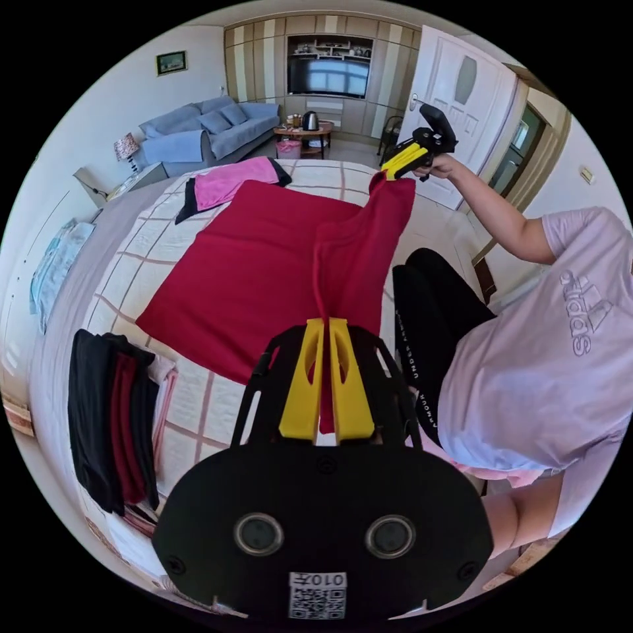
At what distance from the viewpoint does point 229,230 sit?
442 millimetres

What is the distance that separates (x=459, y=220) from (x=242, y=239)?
2406 mm

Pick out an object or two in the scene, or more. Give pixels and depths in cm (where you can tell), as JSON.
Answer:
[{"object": "red shirt", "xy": [264, 264], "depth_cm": 40.3}, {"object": "pale T-shirt", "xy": [547, 356]}, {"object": "bed", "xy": [198, 409], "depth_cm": 28.3}, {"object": "blue sofa", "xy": [198, 128]}]

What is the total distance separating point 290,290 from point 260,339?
119 mm

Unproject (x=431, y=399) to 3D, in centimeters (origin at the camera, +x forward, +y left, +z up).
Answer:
(39.5, -28.6, -19.5)

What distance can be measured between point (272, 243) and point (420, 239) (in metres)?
1.47

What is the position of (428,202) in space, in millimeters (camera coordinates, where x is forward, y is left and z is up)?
(1665, -1290, 1422)

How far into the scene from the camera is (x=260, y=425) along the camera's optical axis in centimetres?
6.2

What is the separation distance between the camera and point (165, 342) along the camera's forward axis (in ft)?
1.06

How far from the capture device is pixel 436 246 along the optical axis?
1353 millimetres

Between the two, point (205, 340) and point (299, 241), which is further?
point (299, 241)

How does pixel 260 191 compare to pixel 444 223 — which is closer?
pixel 260 191

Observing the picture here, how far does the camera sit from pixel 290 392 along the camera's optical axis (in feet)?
0.25

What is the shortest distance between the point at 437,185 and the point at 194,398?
2.64 meters

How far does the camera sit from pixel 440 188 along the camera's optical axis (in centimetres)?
152.1

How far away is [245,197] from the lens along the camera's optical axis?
488mm

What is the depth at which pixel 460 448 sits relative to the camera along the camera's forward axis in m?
0.28
